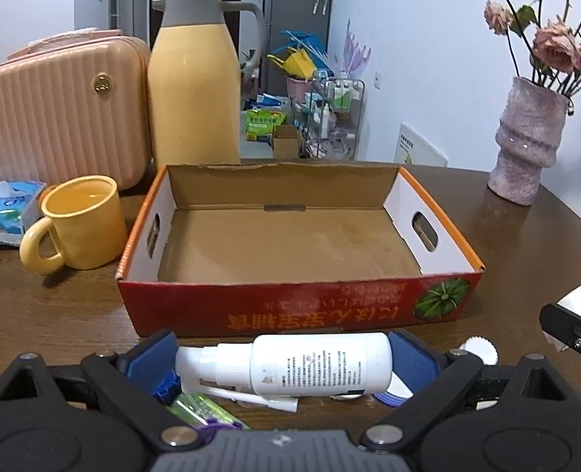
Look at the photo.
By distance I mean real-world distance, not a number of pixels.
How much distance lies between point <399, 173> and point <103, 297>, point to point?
410 millimetres
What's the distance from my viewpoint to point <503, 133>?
564 millimetres
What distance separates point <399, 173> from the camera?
475 millimetres
